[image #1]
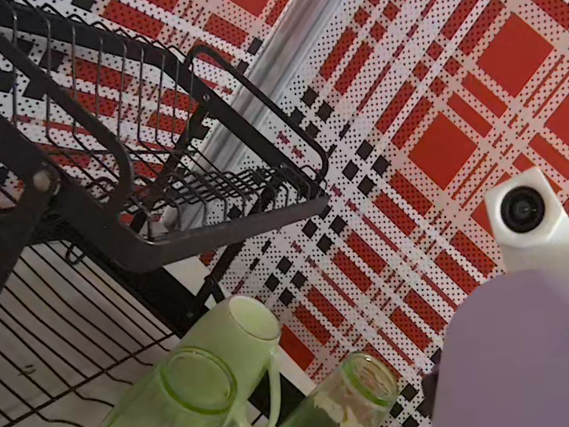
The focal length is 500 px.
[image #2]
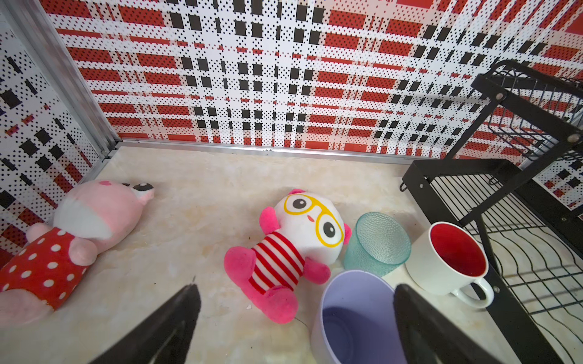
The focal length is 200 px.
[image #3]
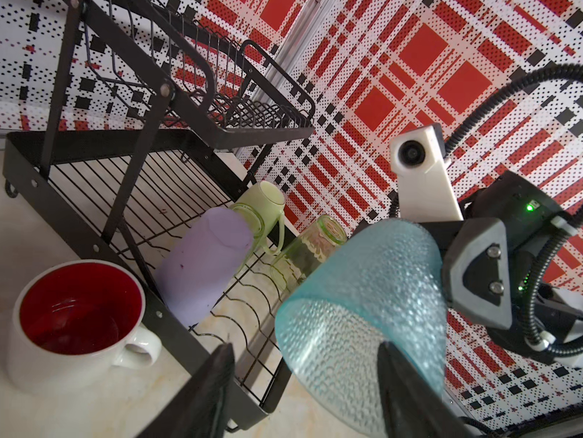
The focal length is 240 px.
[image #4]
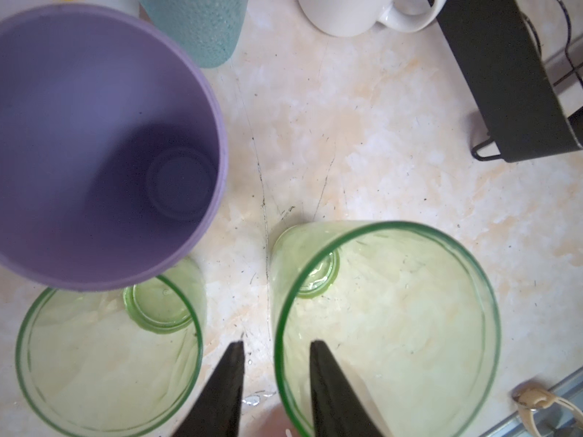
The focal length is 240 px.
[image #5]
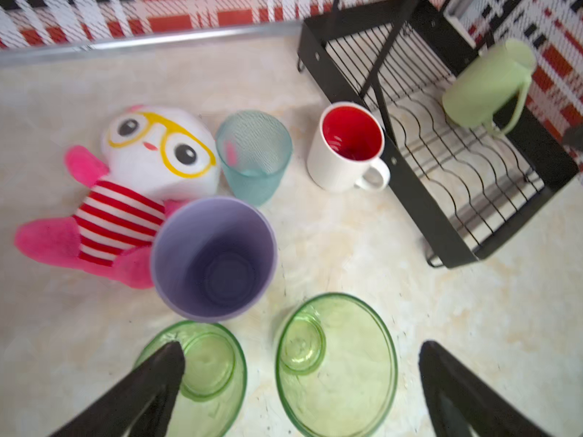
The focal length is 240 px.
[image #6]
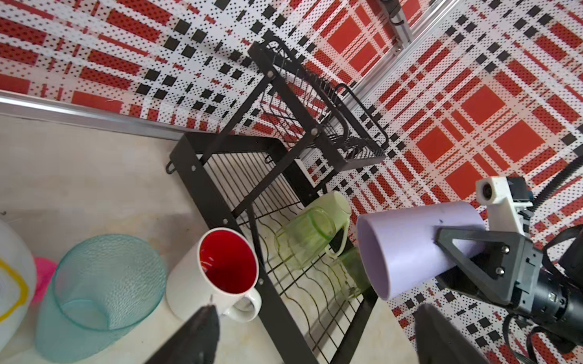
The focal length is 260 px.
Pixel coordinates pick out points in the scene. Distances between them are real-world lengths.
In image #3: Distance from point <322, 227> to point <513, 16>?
20.2 inches.
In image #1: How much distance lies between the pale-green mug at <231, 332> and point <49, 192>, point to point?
9.2 inches.
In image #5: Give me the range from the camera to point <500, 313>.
13.5 inches.
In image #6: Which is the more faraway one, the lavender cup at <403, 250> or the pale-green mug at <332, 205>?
The pale-green mug.
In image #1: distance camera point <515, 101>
23.9 inches.
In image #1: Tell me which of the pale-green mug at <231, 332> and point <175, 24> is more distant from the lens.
Point <175, 24>.
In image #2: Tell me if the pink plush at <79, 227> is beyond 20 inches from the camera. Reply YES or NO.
NO.
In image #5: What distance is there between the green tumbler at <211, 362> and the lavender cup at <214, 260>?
4.0 inches.
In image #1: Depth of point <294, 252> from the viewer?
30.8 inches.
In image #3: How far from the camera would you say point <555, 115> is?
16.9 inches.
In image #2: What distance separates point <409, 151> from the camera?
24.3 inches.
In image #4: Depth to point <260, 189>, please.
8.4 inches.
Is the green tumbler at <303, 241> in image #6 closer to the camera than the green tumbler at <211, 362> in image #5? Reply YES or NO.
NO.
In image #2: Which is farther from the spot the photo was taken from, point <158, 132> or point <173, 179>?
Point <158, 132>.
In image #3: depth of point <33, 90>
15.1 inches.
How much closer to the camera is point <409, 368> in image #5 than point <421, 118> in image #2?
9.9 inches.
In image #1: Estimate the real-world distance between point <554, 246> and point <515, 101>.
17.1 inches.
